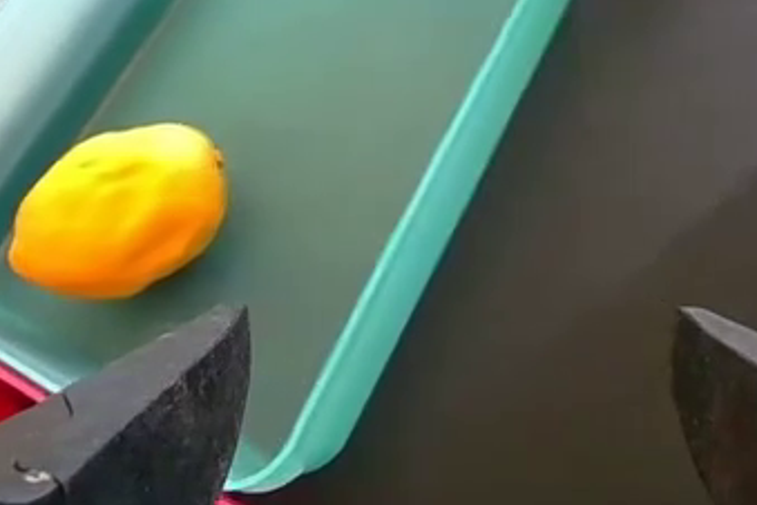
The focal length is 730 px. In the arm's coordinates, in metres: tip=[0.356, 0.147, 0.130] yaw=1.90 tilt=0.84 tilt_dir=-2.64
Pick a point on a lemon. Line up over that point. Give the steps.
Lemon: at (121, 208)
Going straight down, the gripper lands at: (514, 463)
Gap right in the picture: about -0.116 m
Gap up in the picture: about 0.075 m
Picture right, in the arm's axes = (cos(yaw), sin(yaw)) = (cos(1.90), sin(1.90)) = (-0.323, 0.946)
Picture up, in the arm's axes = (-sin(yaw), cos(yaw)) = (-0.946, -0.323)
Move = gap right * picture right + gap up * picture up = -0.116 * (-0.323, 0.946) + 0.075 * (-0.946, -0.323) = (-0.033, -0.134) m
New position = tip + move = (0.356, 0.147) + (-0.033, -0.134) = (0.323, 0.013) m
Distance to move = sqrt((-0.033)^2 + (-0.134)^2) = 0.138 m
Lined up before moving (within 0.02 m)? 0.138 >= 0.02, so no
